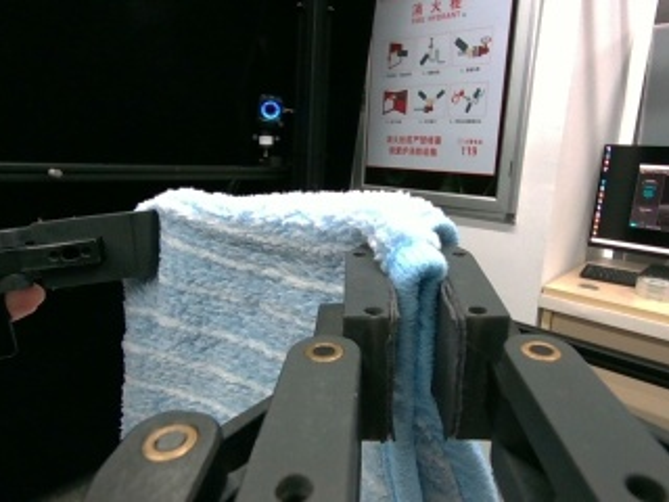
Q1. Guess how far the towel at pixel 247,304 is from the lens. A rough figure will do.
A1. It's roughly 16 cm from the lens.

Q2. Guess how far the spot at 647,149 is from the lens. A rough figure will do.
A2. It's roughly 140 cm from the lens.

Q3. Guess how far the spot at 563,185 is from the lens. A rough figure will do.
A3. It's roughly 127 cm from the lens.

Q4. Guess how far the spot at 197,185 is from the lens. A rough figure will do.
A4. It's roughly 134 cm from the lens.

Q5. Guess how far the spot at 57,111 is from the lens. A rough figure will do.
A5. It's roughly 105 cm from the lens.

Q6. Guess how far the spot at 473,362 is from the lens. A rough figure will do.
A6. It's roughly 8 cm from the lens.

